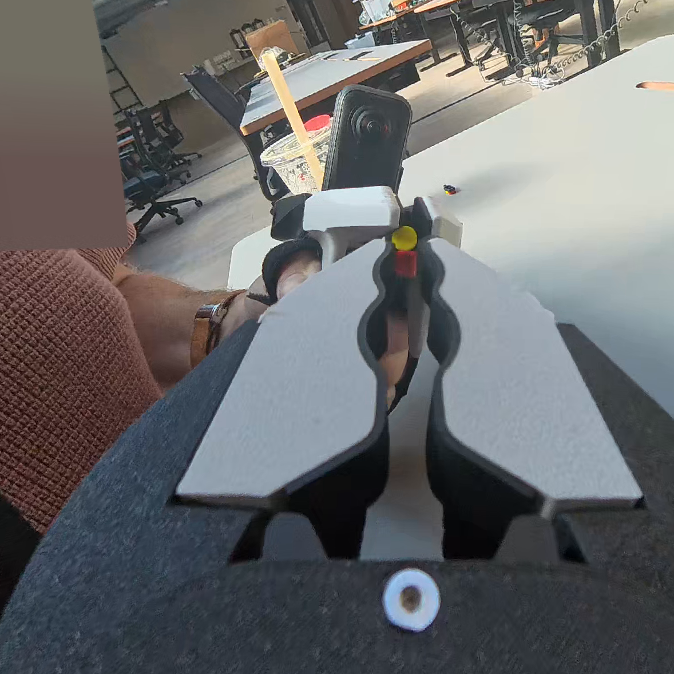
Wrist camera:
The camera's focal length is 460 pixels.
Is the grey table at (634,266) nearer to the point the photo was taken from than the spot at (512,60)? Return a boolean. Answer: true
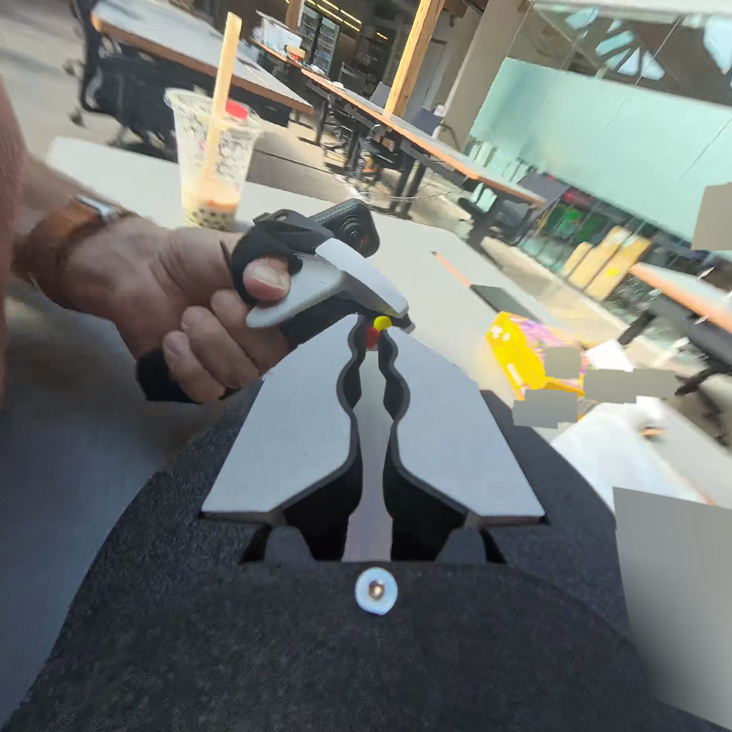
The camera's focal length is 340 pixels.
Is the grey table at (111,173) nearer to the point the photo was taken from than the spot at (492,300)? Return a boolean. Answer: true
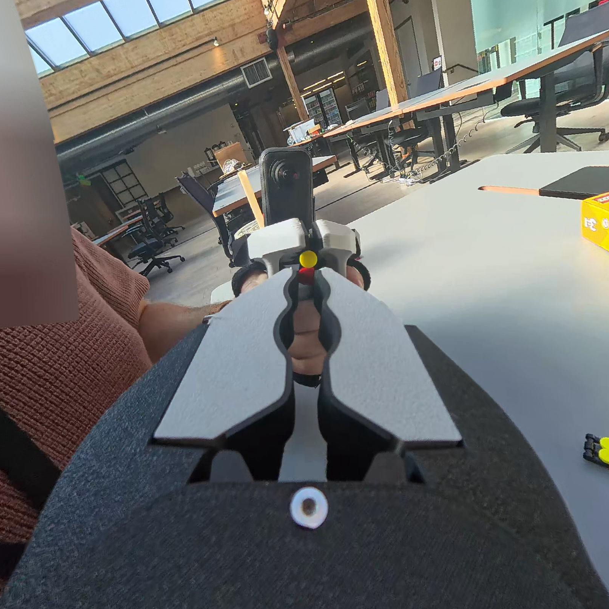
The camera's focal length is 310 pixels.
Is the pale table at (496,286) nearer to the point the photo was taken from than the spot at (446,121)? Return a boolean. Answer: true
